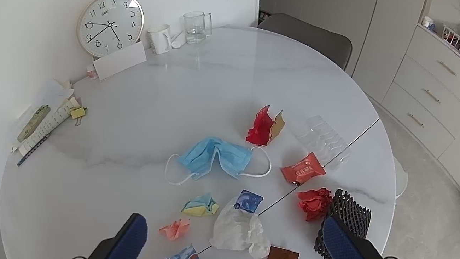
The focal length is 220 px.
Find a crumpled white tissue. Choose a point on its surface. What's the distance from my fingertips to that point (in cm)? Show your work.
Where the fingertips would meet: pixel (234, 216), depth ≈ 13.1 cm
Crumpled white tissue: pixel (239, 229), depth ≈ 35.0 cm
Ahead = object depth − fingertip depth = 35.0 − 13.1 = 21.9 cm
Right of the fingertips ≈ 0.9 cm
Down from the fingertips ≈ 8.2 cm
Distance = √(ahead² + right² + down²) = √(21.9² + 0.9² + 8.2²) = 23.4 cm
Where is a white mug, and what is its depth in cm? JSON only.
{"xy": [158, 38], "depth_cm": 67.6}
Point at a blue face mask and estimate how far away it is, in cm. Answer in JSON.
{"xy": [215, 158], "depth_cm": 43.8}
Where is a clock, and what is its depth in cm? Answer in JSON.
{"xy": [110, 23], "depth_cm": 57.2}
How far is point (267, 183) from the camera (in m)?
0.421
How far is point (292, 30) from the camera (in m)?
0.824
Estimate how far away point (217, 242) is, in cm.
35.0
